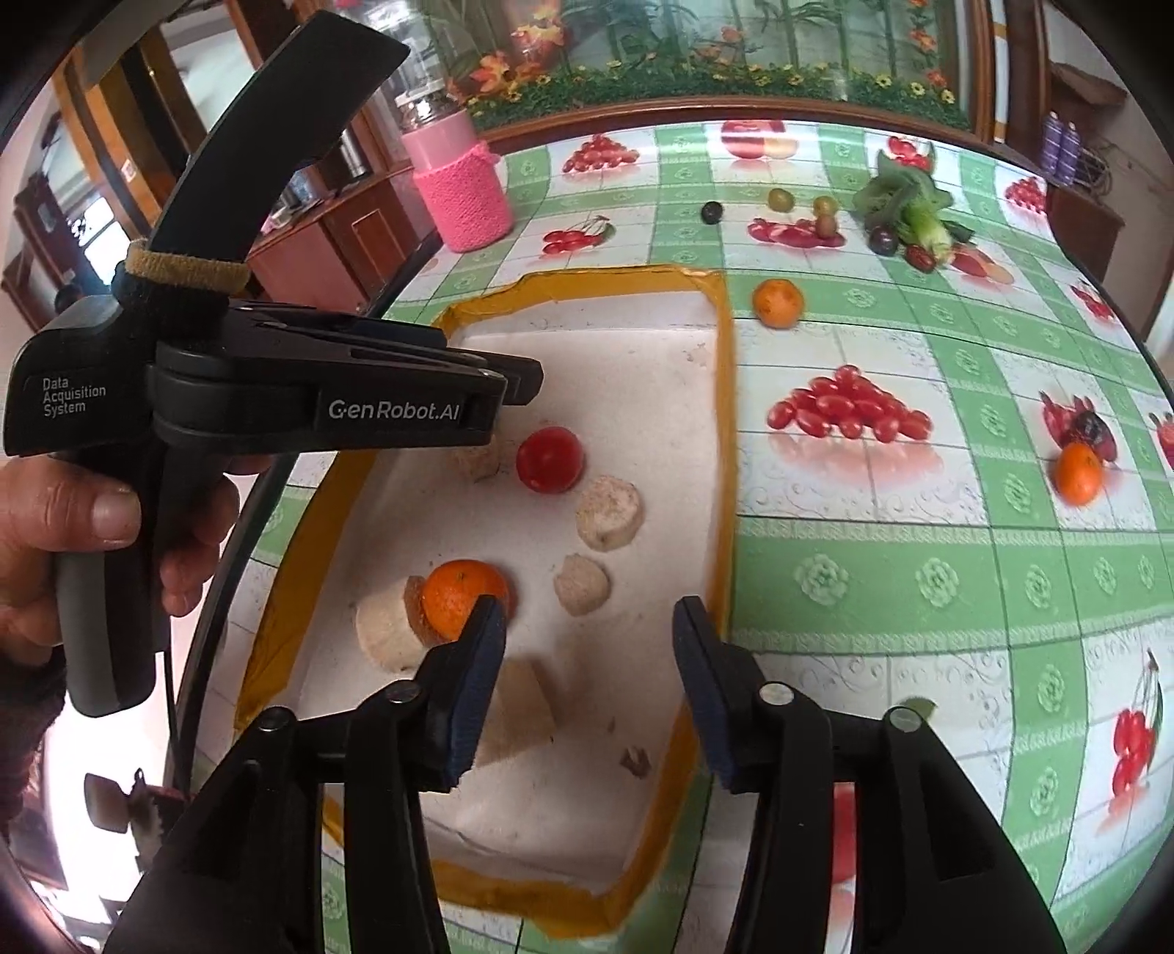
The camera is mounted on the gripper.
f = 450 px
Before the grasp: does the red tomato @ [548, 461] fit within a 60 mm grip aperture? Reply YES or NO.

YES

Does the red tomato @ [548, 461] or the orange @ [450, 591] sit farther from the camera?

the red tomato

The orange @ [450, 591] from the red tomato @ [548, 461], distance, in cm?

around 7.1 cm

